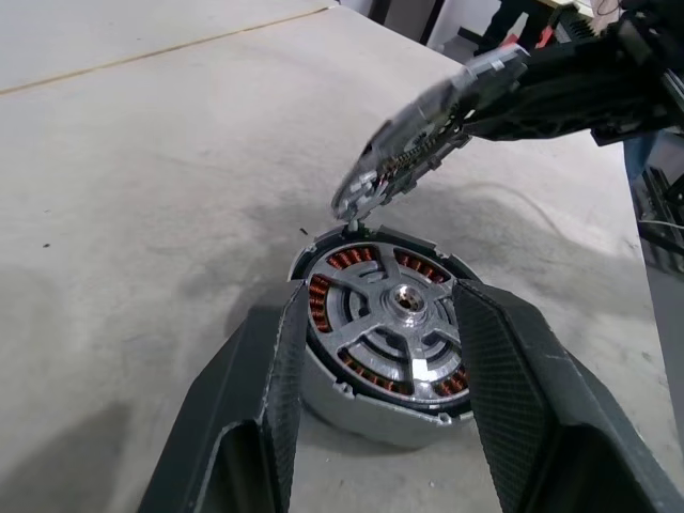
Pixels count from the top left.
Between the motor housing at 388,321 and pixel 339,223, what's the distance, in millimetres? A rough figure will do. 85 mm.
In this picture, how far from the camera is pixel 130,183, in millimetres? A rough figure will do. 193 mm.
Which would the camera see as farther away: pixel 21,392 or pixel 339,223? Pixel 339,223.
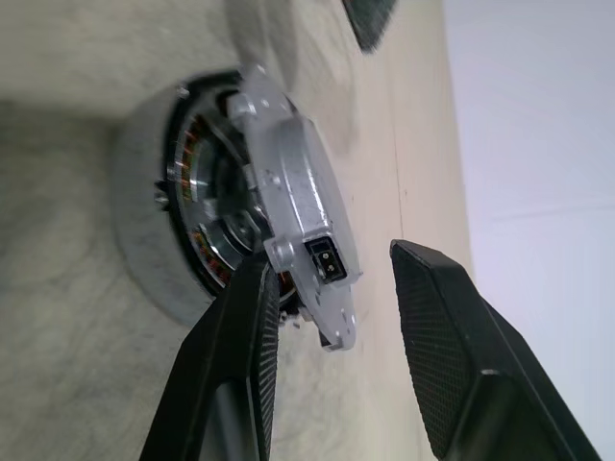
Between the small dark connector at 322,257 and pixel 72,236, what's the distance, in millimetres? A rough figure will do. 66 mm.
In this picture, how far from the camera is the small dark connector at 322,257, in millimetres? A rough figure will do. 100 mm.
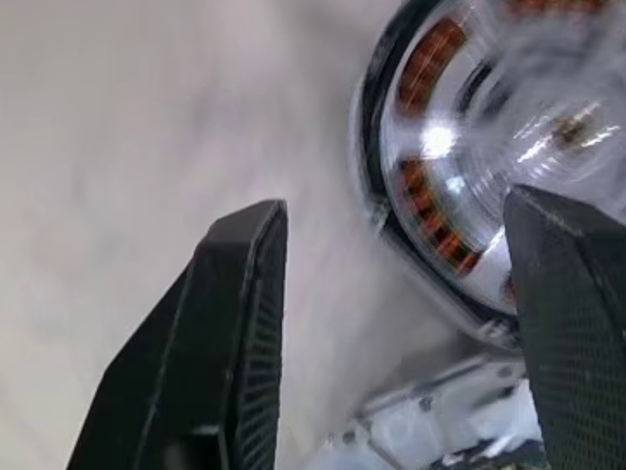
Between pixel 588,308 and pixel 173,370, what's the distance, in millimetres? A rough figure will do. 43 mm.
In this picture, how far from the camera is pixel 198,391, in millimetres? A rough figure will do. 65 mm.
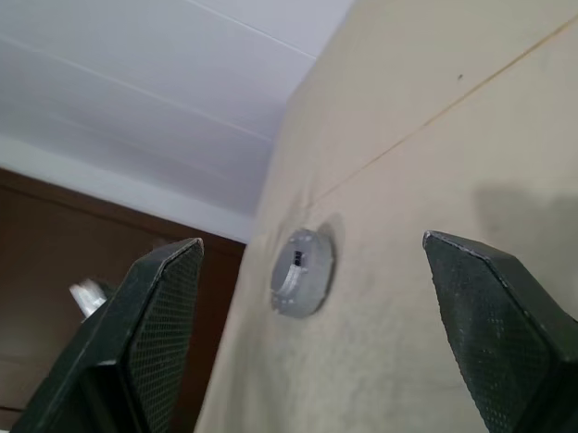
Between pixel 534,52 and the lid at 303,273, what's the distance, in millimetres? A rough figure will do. 207 mm.
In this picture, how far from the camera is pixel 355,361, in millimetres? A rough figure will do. 235 mm.
